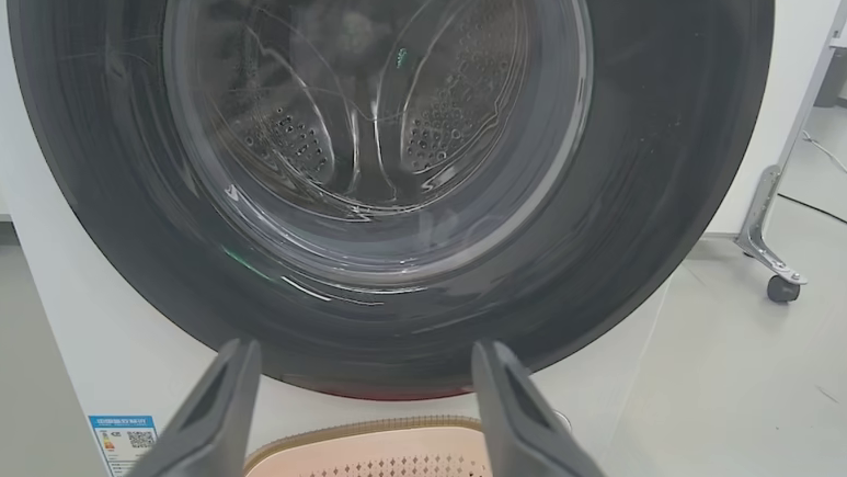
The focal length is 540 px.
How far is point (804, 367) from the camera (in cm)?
86.0
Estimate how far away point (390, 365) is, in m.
0.462
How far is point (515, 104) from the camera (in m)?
0.404
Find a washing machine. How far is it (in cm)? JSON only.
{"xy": [368, 103], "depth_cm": 42.2}
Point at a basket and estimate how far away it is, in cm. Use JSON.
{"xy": [392, 460], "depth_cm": 54.7}
